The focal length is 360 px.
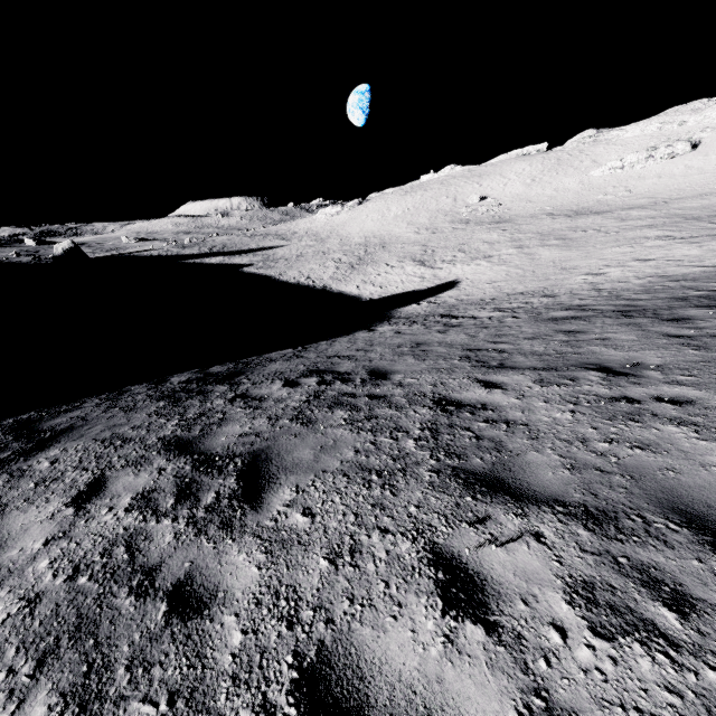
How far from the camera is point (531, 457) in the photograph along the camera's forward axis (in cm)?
382

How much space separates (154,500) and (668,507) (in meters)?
4.75

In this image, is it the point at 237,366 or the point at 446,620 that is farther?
the point at 237,366

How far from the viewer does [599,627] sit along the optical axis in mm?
2094

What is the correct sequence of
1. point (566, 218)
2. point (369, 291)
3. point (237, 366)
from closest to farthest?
point (237, 366), point (369, 291), point (566, 218)

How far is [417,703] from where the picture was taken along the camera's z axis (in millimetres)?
1883

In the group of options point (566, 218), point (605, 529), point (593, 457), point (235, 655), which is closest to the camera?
point (235, 655)

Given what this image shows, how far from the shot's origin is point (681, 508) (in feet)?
9.31

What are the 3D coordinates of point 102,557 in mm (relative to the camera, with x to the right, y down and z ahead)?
(-2223, 1737, 3113)

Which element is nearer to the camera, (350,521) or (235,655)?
(235,655)

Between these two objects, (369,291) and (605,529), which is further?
(369,291)

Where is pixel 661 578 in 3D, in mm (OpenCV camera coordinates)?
(1952, 1420, 2301)

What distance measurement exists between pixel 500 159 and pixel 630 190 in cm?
3664

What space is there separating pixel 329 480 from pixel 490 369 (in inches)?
175

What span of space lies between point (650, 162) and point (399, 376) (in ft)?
225

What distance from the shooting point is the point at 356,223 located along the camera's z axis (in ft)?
244

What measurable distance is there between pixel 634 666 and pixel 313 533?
2.21 metres

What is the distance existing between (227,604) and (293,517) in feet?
2.85

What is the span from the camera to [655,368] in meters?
5.80

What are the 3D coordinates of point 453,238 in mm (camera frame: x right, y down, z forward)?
(12666, -15777, 47406)

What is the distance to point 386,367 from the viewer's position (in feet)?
27.4

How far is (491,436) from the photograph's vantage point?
437 centimetres

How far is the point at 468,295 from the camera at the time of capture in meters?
26.4
